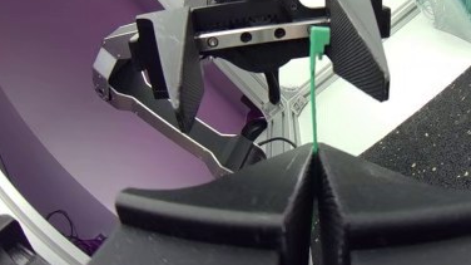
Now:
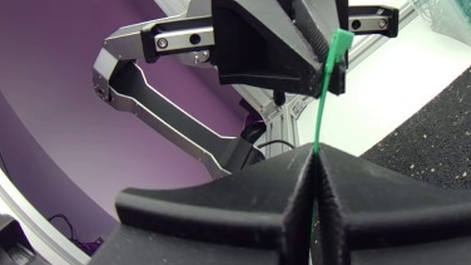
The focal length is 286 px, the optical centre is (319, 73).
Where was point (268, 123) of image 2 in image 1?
[269, 120]
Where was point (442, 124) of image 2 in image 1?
[444, 123]
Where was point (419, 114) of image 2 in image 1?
[420, 113]
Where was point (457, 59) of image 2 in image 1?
[460, 57]
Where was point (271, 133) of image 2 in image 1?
[272, 130]
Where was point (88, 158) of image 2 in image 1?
[89, 155]
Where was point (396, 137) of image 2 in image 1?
[397, 135]
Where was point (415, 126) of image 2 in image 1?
[416, 124]
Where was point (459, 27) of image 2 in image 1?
[461, 24]
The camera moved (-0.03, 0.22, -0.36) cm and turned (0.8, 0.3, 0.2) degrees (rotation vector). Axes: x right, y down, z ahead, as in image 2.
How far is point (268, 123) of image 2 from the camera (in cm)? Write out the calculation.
In image 1: (269, 120)
Lens distortion: small
Corrected for the turn = (269, 120) rotated by (-0.8, -0.3, -0.2) degrees = (268, 124)
Parallax in y = 124 - 123 = 1 px, too small to triangulate
Estimated depth ~ 76.9 cm
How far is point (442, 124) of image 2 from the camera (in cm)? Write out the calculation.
In image 1: (444, 123)
Lens distortion: too large to triangulate
Estimated depth ~ 39.4 cm
